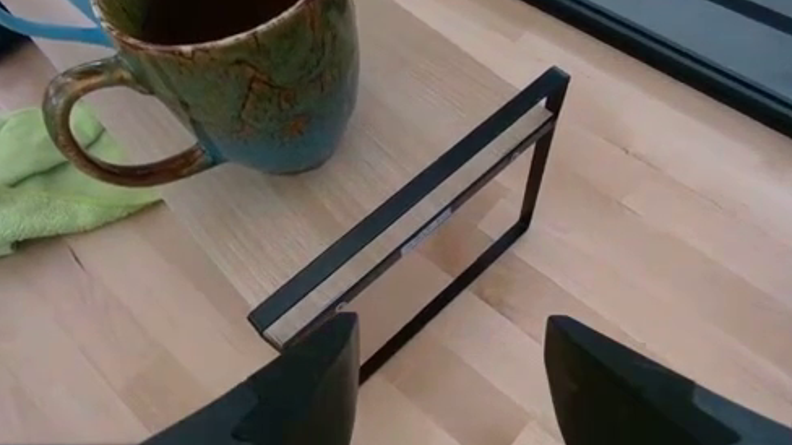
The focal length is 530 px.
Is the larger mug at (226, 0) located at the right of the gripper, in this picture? nope
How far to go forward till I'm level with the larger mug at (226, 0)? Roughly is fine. 18 centimeters
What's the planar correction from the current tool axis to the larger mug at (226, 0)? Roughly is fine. left: 10 centimeters; up: 8 centimeters
